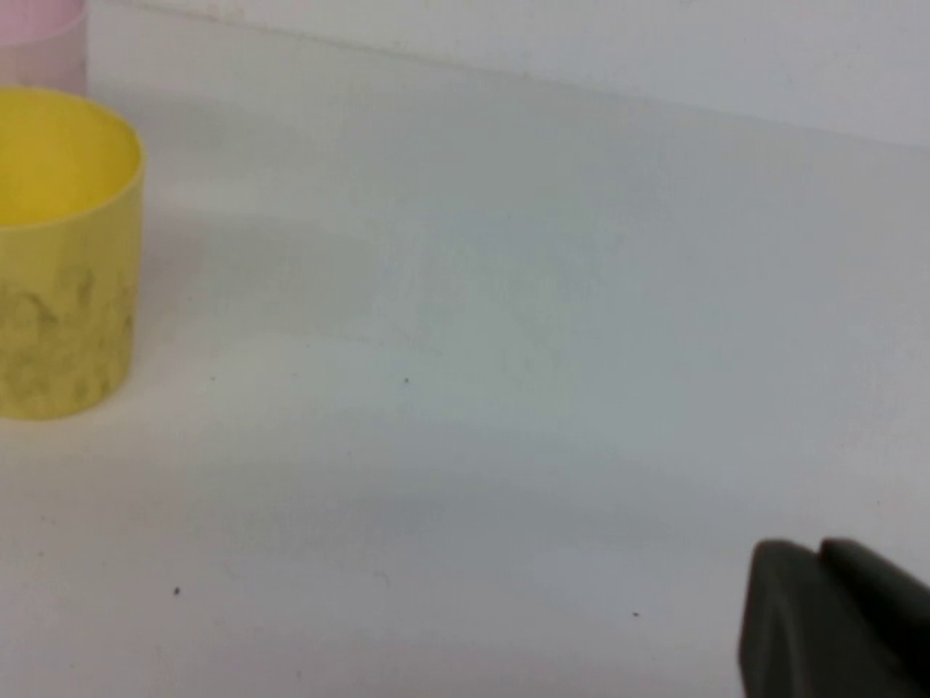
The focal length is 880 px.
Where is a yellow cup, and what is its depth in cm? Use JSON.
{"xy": [63, 255], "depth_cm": 24.2}
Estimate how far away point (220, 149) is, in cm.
43.5
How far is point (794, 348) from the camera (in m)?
0.403
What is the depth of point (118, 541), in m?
0.266
